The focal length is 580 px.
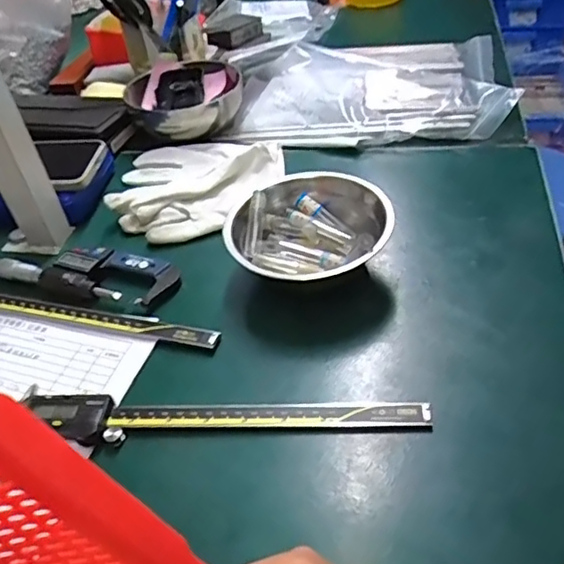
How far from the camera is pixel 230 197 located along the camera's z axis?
1.804 ft

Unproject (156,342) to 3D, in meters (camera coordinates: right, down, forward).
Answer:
(-0.094, 0.045, 0.434)

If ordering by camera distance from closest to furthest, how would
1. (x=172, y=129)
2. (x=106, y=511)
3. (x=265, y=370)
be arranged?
1. (x=106, y=511)
2. (x=265, y=370)
3. (x=172, y=129)

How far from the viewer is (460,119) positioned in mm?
606

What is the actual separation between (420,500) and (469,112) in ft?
1.414

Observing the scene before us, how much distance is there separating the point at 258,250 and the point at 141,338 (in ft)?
0.373

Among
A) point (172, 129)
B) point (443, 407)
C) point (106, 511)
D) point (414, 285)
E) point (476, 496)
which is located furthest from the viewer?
point (172, 129)

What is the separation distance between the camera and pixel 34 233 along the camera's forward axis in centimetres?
52.5

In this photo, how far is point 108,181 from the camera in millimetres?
605

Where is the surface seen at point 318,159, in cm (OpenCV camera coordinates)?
(3.8, -13.0, 61.1)

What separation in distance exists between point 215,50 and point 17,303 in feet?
1.669

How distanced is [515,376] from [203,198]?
33.2cm

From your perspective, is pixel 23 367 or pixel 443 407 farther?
pixel 23 367

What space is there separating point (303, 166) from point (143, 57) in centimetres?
28.4

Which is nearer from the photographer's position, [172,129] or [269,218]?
[269,218]

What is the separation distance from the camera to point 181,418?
379mm

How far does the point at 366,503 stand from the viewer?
0.333 meters

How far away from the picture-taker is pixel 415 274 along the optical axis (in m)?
0.459

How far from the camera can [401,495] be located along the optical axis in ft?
1.097

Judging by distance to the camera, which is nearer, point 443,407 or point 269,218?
point 443,407

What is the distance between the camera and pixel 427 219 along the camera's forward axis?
1.723ft

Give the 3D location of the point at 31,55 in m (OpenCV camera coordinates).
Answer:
(-0.349, -0.316, 0.805)

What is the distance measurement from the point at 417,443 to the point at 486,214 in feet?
0.786
